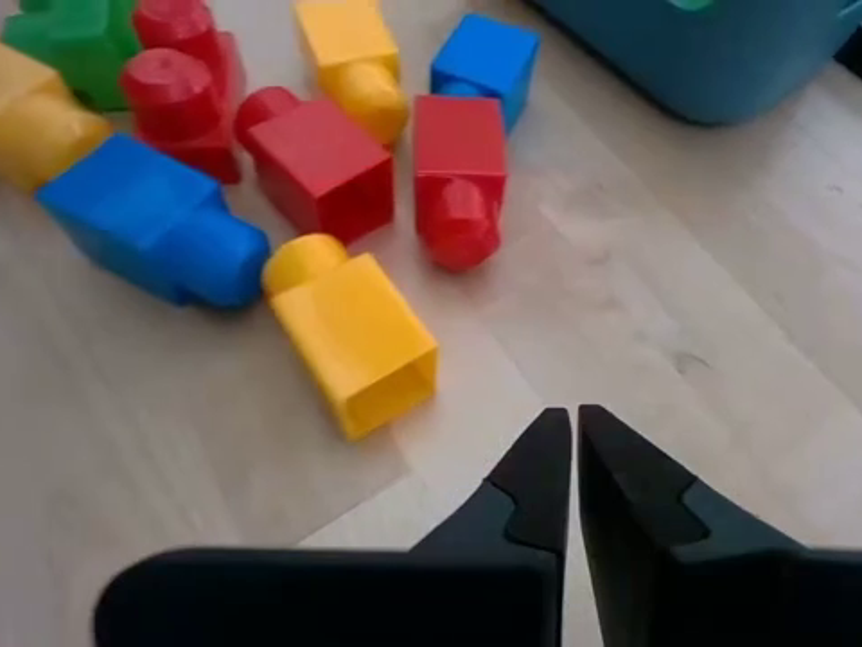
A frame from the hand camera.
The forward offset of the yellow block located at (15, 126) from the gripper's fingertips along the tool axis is 9.5 centimetres.
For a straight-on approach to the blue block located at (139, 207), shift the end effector 12.0 centimetres left and 2.9 centimetres up.
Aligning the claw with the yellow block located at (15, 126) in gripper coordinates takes 16.8 centimetres left and 5.1 centimetres up.
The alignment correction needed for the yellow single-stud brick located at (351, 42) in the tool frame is 7.2 centimetres left and 7.9 centimetres up.
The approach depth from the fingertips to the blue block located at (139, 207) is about 7.3 centimetres.
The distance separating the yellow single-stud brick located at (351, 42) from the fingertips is 17.9 centimetres.
